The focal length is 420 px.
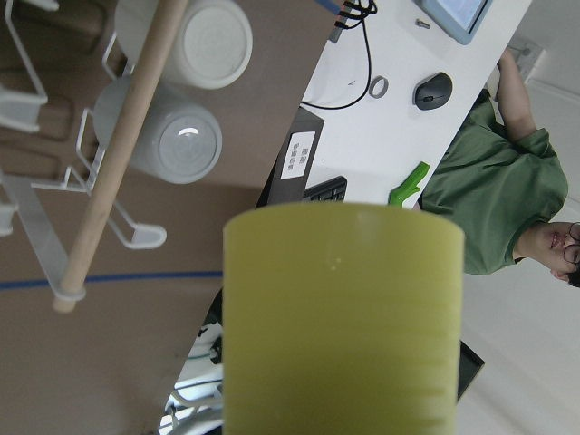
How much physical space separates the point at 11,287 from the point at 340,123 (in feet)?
1.900

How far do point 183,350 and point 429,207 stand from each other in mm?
1007

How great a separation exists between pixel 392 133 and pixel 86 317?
0.692 metres

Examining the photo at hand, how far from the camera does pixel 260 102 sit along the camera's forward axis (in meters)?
0.514

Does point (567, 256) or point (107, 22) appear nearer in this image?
point (107, 22)

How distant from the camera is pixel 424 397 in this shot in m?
0.107

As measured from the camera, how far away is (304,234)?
0.351 ft

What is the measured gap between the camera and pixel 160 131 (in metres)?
0.271

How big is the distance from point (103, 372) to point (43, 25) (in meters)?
0.467

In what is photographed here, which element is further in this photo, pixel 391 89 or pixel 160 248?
pixel 391 89

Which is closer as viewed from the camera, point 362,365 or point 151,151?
point 362,365

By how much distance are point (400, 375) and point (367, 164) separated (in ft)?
2.771

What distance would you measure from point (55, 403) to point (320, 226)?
62.9 cm

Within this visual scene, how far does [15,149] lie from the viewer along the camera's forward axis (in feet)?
1.214

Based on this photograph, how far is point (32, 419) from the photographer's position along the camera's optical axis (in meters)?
0.561

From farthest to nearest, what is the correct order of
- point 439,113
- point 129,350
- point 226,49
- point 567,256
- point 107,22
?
point 567,256
point 439,113
point 129,350
point 107,22
point 226,49

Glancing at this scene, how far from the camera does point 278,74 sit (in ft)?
1.668

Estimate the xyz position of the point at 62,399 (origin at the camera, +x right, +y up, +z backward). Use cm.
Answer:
(-31.6, -25.4, -57.8)

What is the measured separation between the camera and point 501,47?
101.8cm

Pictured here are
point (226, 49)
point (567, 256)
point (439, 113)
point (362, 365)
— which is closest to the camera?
point (362, 365)

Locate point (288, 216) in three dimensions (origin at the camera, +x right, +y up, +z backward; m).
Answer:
(-0.001, 0.000, -0.110)

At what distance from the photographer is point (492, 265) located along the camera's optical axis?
1.390 metres

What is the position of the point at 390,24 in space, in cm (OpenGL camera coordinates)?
(17.3, 33.5, -73.3)
